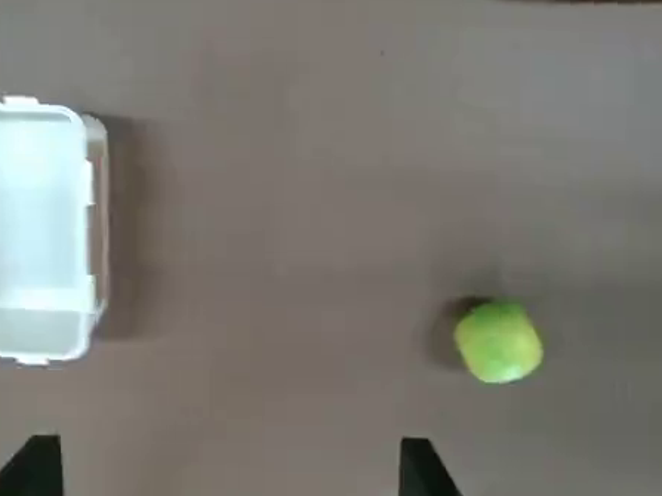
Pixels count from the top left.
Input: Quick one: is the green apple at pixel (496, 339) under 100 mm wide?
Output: yes
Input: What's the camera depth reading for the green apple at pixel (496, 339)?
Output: 552 mm
